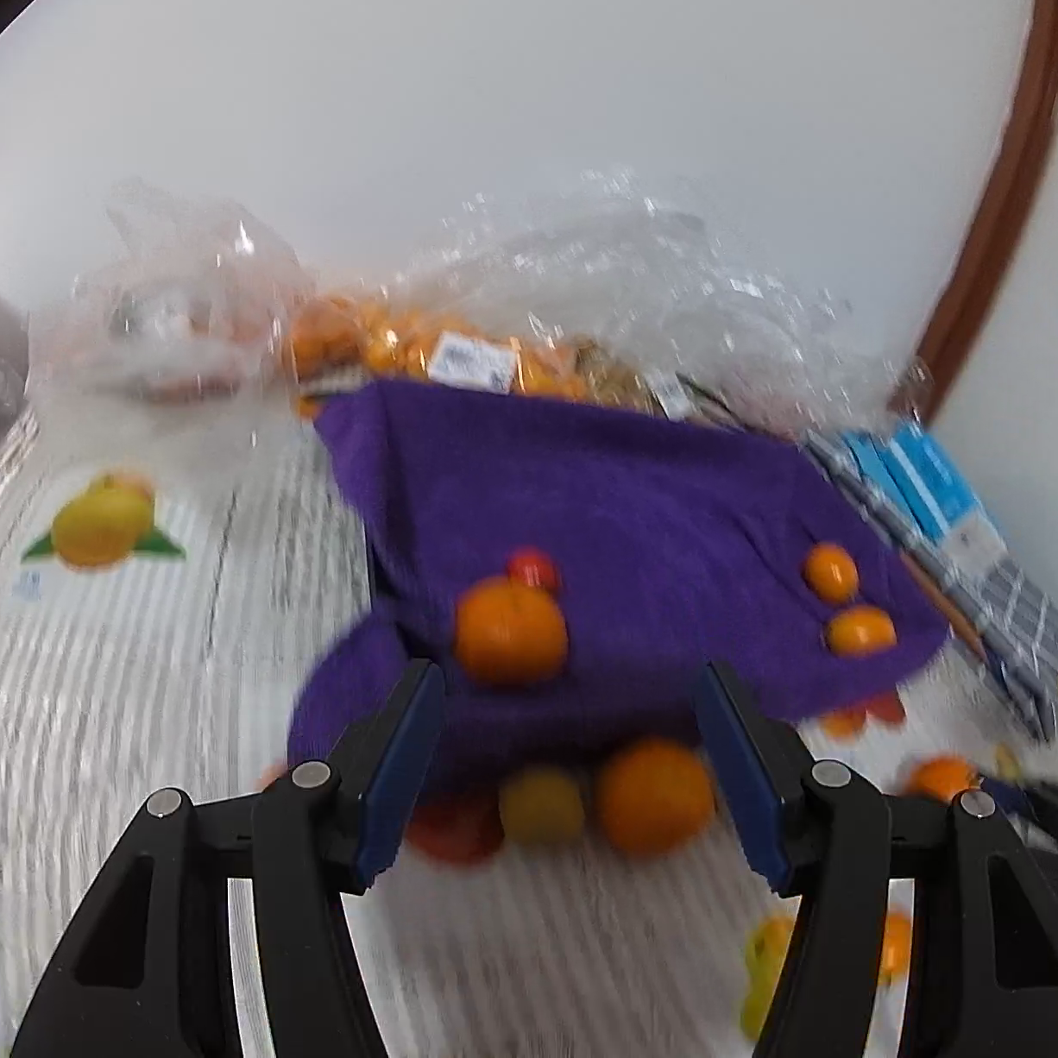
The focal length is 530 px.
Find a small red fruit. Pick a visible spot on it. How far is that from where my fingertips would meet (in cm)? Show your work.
Where the fingertips would meet: pixel (569, 672), depth: about 13.1 cm
Small red fruit: pixel (533, 569), depth: about 21.7 cm
Ahead = object depth - fingertip depth = 21.7 - 13.1 = 8.6 cm
Right of the fingertips: about -1.5 cm
Down from the fingertips: about -2.1 cm
Straight-line distance = sqrt(ahead^2 + right^2 + down^2) = sqrt(8.6^2 + (-1.5)^2 + (-2.1)^2) = 9.0 cm
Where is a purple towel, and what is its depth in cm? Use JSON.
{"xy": [676, 538], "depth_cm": 30.5}
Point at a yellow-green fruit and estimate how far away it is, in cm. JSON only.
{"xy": [538, 802], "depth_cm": 14.6}
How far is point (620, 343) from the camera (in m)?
0.416
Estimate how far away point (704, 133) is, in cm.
36.9
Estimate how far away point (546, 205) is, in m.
0.376
